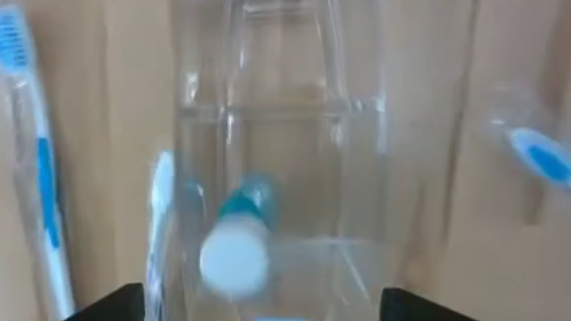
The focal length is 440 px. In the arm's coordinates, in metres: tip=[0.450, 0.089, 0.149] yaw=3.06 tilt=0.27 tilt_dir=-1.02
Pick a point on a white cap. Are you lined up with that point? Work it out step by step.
White cap: pixel (234, 255)
Spot straight below the gripper: (282, 234)
Offset right in the image ≈ -0.013 m
Offset up in the image ≈ 0.006 m (as if seen from straight overhead; perspective puts the point's pixel below the landing spot)
Image right, in the arm's axes = (cos(yaw), sin(yaw)) = (cos(3.06), sin(3.06)) = (-0.997, 0.082)
Image up, in the arm's axes = (-sin(yaw), cos(yaw)) = (-0.082, -0.997)
Move = offset right × image right + offset up × image up = -0.013 × (-0.997, 0.082) + 0.006 × (-0.082, -0.997) = (0.012, -0.007) m
Goal = tip + move = (0.450, 0.089) + (0.012, -0.007) = (0.462, 0.082) m
Distance to move = √(0.012² + (-0.007)²) = 0.014 m
Lined up (within 0.02 m)? 0.014 < 0.02, so yes
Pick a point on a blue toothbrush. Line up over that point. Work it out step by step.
Blue toothbrush: pixel (540, 151)
Spot straight below the gripper: (282, 234)
Offset right in the image ≈ 0.118 m
Offset up in the image ≈ 0.042 m
Image right, in the arm's axes = (cos(yaw), sin(yaw)) = (cos(3.06), sin(3.06)) = (-0.997, 0.082)
Image up, in the arm's axes = (-sin(yaw), cos(yaw)) = (-0.082, -0.997)
Move = offset right × image right + offset up × image up = 0.118 × (-0.997, 0.082) + 0.042 × (-0.082, -0.997) = (-0.121, -0.032) m
Goal = tip + move = (0.450, 0.089) + (-0.121, -0.032) = (0.329, 0.057) m
Distance to move = √((-0.121)² + (-0.032)²) = 0.125 m
Lined up before the move (within 0.02 m)? 0.125 ≥ 0.02, so no
